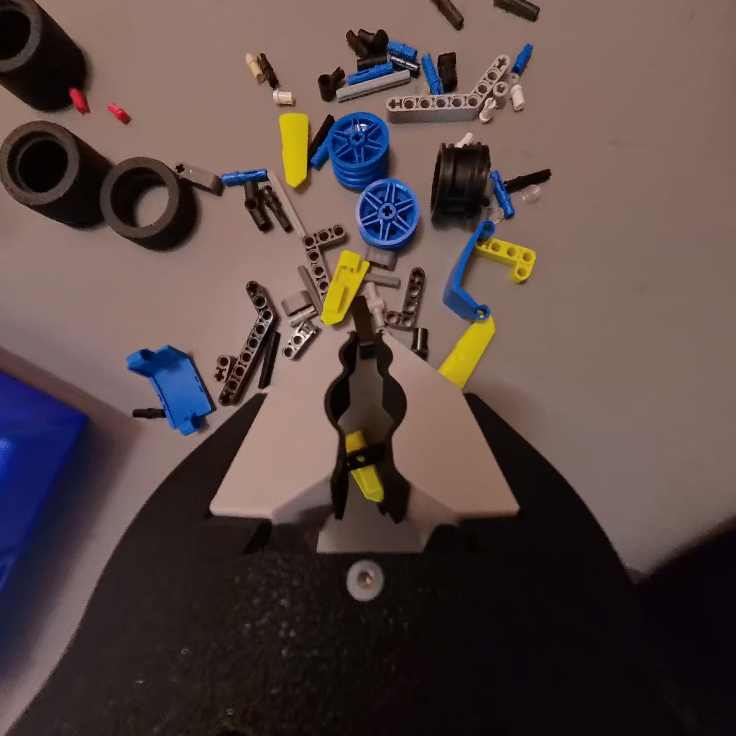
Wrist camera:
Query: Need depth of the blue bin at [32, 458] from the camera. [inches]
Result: 5.1
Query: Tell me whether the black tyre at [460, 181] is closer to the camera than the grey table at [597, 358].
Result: Yep.
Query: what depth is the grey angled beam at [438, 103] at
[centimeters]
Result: 15.9
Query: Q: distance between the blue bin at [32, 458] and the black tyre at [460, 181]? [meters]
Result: 0.218
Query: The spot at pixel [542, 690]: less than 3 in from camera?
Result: Yep.
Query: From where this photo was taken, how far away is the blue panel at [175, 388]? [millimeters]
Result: 165
